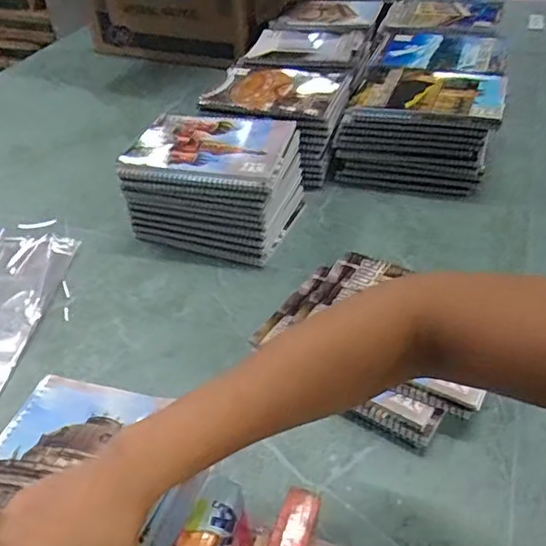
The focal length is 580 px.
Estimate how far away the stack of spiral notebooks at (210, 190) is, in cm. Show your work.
Edge pixels: (121, 190), (304, 190)
Physical size ≈ 24.5 cm
Size in pixels = 304 - 121 = 183 px
Distance = focal length * physical size / size in pixels = 580 * 24.5 / 183 = 77.7 cm
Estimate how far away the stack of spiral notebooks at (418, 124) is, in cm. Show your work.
Edge pixels: (338, 126), (499, 126)
Physical size ≈ 24.2 cm
Size in pixels = 499 - 338 = 161 px
Distance = focal length * physical size / size in pixels = 580 * 24.2 / 161 = 87.2 cm
